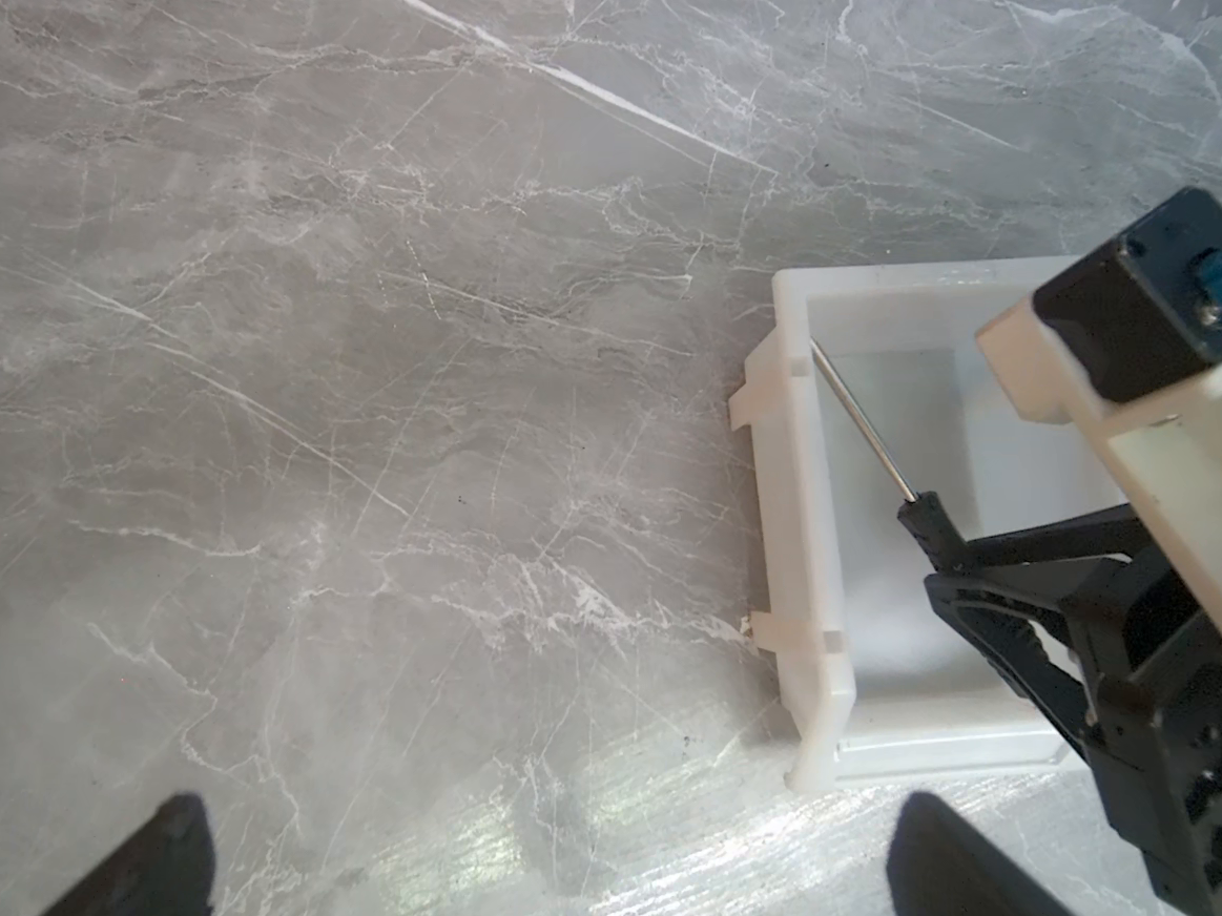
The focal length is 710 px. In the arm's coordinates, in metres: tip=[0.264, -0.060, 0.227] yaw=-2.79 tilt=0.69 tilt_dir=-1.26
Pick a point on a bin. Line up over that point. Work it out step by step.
Bin: pixel (805, 577)
Spot straight below the gripper: (551, 678)
Gap right in the image ≈ 0.093 m
Gap up in the image ≈ 0.037 m
Image right, in the arm's axes = (cos(yaw), sin(yaw)) = (cos(-2.79), sin(-2.79)) = (-0.939, -0.344)
Image up, in the arm's axes = (-sin(yaw), cos(yaw)) = (0.344, -0.939)
Move = gap right × image right + gap up × image up = 0.093 × (-0.939, -0.344) + 0.037 × (0.344, -0.939) = (-0.075, -0.067) m
New position = tip + move = (0.264, -0.060) + (-0.075, -0.067) = (0.189, -0.127) m
Distance to move = √((-0.075)² + (-0.067)²) = 0.101 m
Already lined up (within 0.02 m)? 0.101 ≥ 0.02, so no
